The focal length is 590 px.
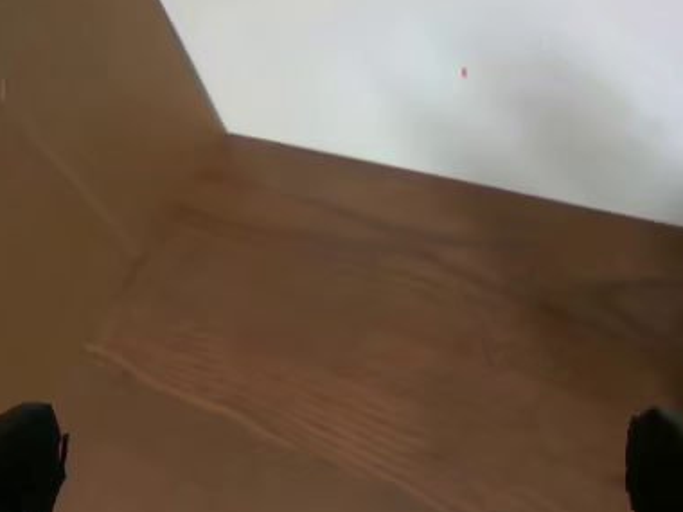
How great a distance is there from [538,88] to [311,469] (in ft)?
1.374

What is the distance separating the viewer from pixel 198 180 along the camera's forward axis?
2.619ft

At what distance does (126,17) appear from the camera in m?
0.603

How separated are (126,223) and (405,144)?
1.135 feet

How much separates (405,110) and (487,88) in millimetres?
106

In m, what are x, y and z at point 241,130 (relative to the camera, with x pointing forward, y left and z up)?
(0.812, 0.140, 0.177)

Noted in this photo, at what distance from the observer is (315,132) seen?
744mm

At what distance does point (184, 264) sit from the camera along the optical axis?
725 millimetres

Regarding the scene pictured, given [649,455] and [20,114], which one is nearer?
[649,455]

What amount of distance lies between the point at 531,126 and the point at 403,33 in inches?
6.28

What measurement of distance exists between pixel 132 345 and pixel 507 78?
50.1 cm

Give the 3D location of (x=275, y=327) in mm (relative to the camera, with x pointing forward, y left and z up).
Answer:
(652, 73, -79)

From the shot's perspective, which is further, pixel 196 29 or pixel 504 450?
pixel 196 29

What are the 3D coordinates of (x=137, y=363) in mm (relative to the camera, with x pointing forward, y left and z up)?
(664, 230, -121)

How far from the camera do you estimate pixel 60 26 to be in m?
0.536

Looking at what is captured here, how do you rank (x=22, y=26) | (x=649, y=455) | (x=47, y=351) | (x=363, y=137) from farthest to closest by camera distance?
(x=363, y=137) → (x=47, y=351) → (x=22, y=26) → (x=649, y=455)

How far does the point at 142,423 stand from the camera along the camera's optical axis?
2.045 ft

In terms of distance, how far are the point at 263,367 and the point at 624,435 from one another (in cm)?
35.4

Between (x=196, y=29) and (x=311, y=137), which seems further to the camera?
(x=311, y=137)

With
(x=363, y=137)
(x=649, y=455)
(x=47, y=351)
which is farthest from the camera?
(x=363, y=137)

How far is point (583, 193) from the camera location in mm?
634

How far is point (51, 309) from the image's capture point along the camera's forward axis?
626 mm

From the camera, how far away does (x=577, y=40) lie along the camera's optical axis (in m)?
0.481
